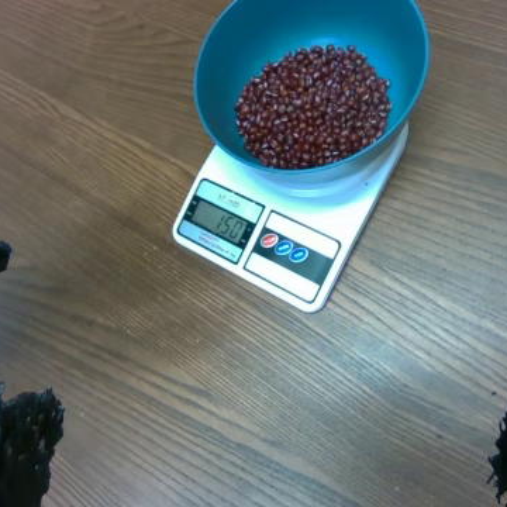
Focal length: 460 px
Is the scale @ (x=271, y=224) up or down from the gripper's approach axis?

Move down.

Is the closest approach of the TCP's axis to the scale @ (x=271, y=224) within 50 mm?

No

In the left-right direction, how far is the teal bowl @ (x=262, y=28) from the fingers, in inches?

Estimate: 0.8 in to the left.

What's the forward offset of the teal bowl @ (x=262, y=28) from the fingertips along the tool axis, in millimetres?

343 mm along the approach axis.

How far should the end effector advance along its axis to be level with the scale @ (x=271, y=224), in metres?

Approx. 0.290 m.

